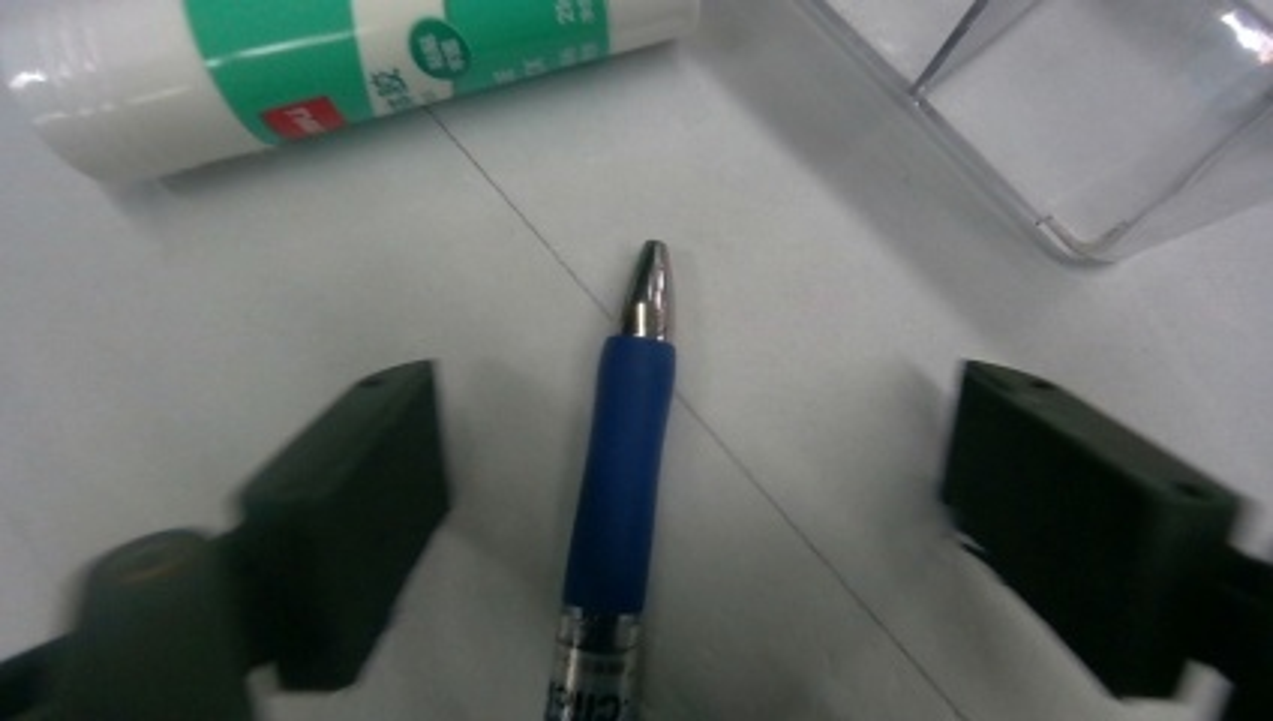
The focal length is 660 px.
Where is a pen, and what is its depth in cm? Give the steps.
Location: (607, 569)
Endpoints: (584, 477), (655, 488)
Apparent size = sqrt((655 - 584)^2 + (488 - 477)^2) = 72 px
Real size ≈ 1.0 cm
Depth = focal length * real size / apparent size = 660 * 1.0 / 72 = 9.2 cm
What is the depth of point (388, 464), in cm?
7.1
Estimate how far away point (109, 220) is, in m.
0.11
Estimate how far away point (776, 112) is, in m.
0.11
